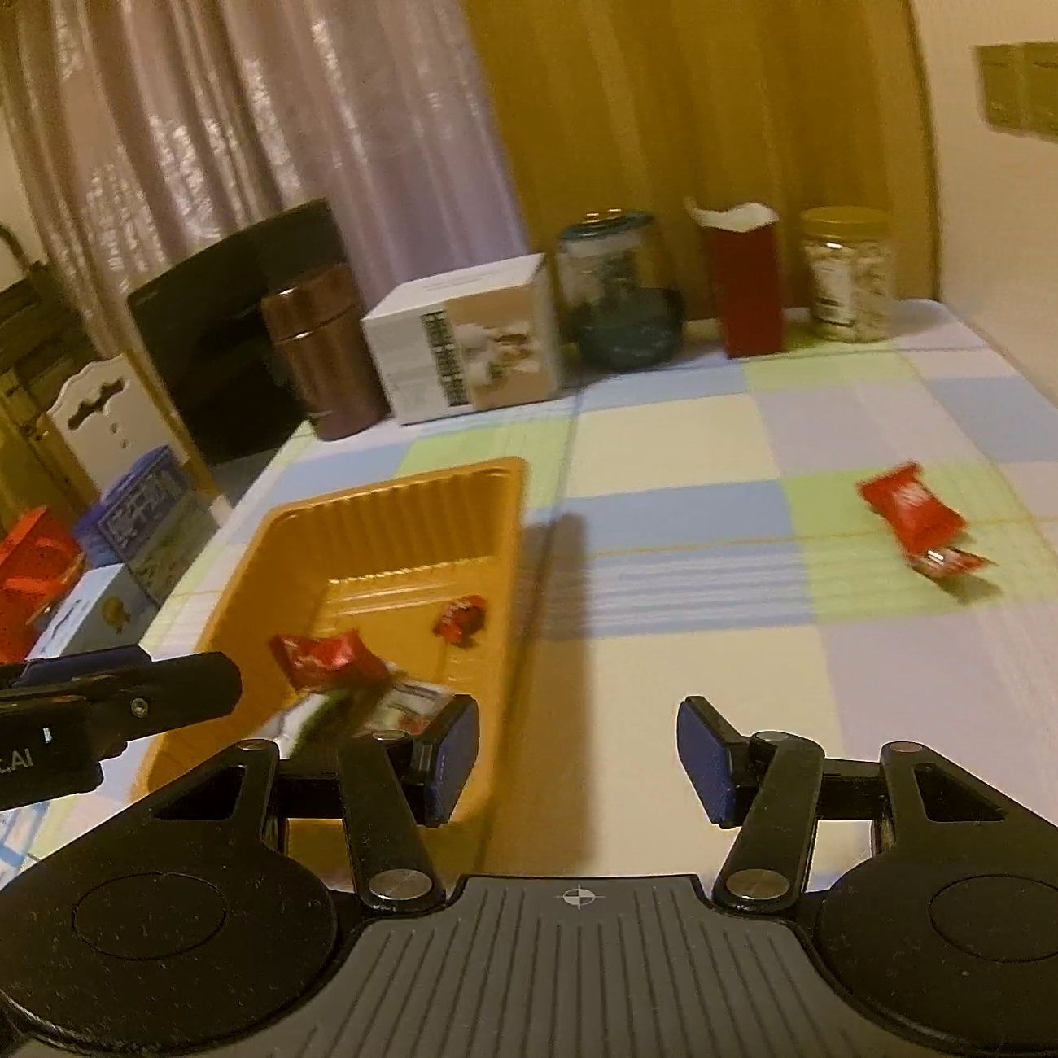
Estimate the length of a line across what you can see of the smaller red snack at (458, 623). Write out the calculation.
True size ≈ 3.5 cm
Edge pixels: (447, 640), (479, 596)
Size in the image = sqrt((479 - 447)^2 + (640 - 596)^2) = 54 px
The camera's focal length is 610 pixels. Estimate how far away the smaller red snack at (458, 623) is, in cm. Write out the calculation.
Depth = focal length * true size / size in the image = 610 * 3.5 / 54 = 39.5 cm
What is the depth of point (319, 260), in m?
0.890
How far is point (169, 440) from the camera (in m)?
1.328
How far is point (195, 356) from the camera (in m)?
0.844
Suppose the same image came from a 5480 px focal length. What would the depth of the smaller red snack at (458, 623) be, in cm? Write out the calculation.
Depth = focal length * true size / size in the image = 5480 * 3.5 / 54 = 355.2 cm
